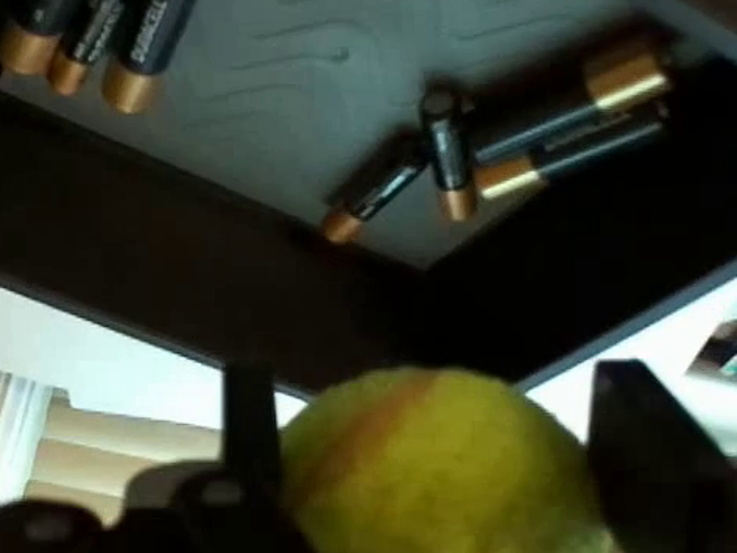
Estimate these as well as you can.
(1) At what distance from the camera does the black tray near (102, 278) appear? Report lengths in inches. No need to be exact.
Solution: Around 12 in.
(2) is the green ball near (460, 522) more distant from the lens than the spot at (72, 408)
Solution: No.
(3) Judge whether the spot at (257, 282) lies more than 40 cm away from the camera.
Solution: No.
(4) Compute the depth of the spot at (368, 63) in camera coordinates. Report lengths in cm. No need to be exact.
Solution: Around 27 cm.
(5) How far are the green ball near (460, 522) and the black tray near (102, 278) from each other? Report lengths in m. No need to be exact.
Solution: Around 0.18 m.
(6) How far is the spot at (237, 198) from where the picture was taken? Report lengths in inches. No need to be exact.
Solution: Around 13 in.
